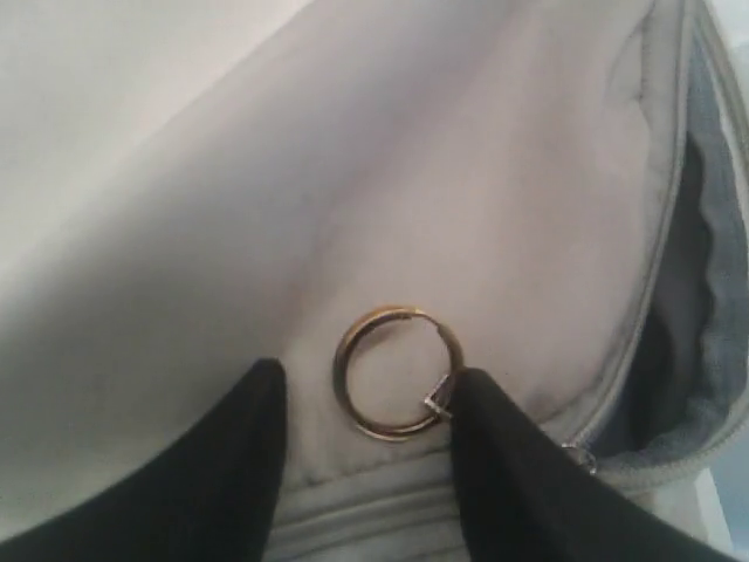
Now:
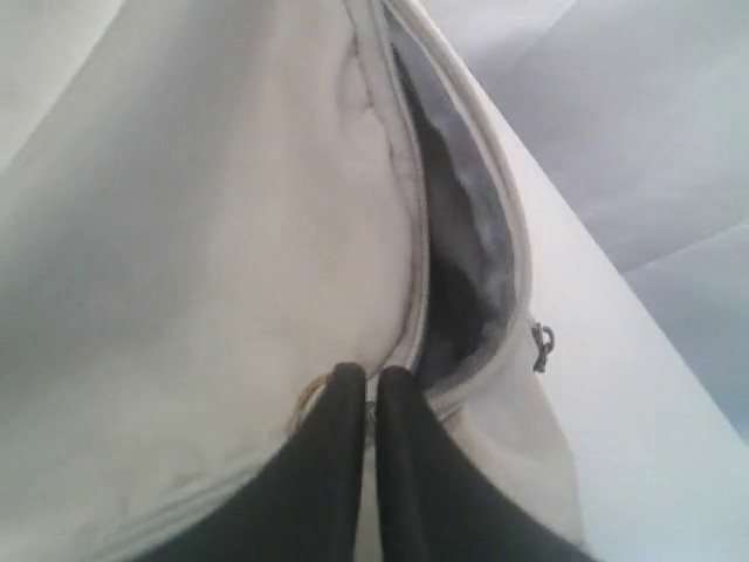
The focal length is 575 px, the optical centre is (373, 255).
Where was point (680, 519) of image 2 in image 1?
out of view
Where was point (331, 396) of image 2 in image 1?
on the gripper
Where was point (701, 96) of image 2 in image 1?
out of view
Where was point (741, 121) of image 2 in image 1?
out of view
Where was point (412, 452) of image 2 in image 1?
on the gripper
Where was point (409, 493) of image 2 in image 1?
on the gripper
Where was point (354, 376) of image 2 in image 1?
on the gripper
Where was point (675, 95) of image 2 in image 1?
out of view
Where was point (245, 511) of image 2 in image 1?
on the gripper
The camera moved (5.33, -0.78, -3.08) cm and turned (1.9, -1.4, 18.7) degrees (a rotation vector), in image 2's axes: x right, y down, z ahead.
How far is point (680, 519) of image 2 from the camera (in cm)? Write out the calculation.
Same point in image 1: out of view, so can't triangulate
Estimated depth ≈ 44.5 cm
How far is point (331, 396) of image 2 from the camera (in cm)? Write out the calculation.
Same point in image 1: it moves with the camera, so can't triangulate
Estimated depth ≈ 10.1 cm
